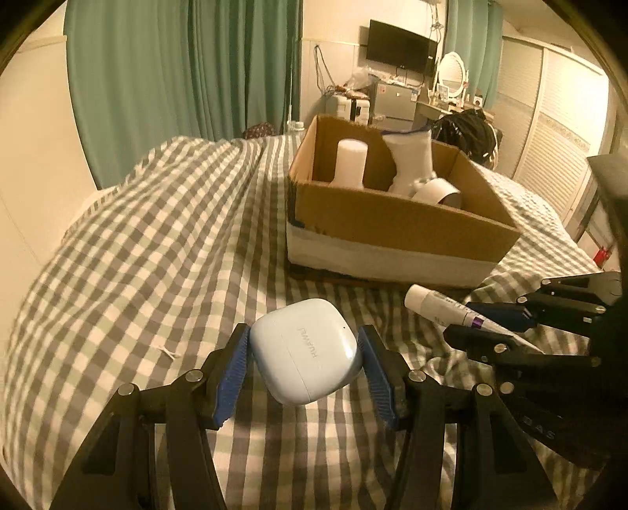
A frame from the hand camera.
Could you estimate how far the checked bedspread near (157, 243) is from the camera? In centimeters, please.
17.2 centimetres

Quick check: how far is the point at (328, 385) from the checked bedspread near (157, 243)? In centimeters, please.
16.8 centimetres

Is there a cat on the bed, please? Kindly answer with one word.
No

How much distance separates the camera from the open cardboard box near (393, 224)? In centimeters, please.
17.1 centimetres

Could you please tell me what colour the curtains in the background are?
The curtains are green.

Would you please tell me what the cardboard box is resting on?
The cardboard box is on the bed with the checked cover.

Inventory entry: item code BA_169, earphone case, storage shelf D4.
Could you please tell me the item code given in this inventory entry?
The item code is BA_169.

